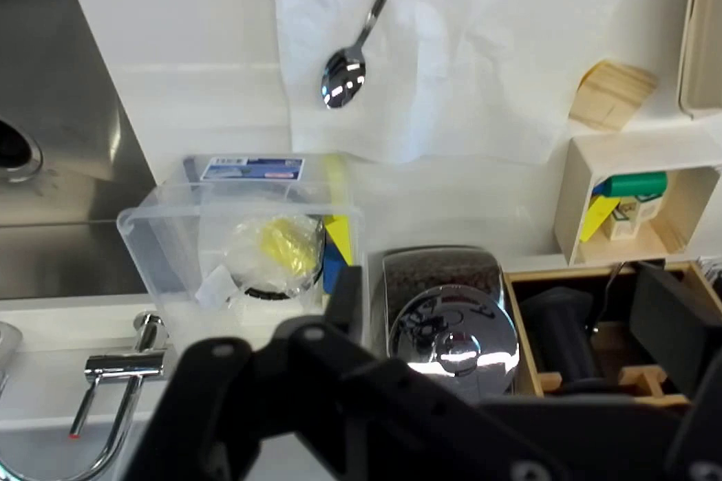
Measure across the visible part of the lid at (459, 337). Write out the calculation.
True size ≈ 12.2 cm
Endpoints: (405, 306), (514, 369)
Apparent size = sqrt((514 - 405)^2 + (369 - 306)^2) = 126 px
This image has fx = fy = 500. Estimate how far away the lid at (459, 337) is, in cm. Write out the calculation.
Distance = focal length * true size / apparent size = 500 * 12.2 / 126 = 48.4 cm
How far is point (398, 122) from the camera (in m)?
0.475
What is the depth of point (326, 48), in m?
0.432
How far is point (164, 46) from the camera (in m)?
0.424
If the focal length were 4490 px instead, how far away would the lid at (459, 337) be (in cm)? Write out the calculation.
Distance = focal length * true size / apparent size = 4490 * 12.2 / 126 = 434.7 cm
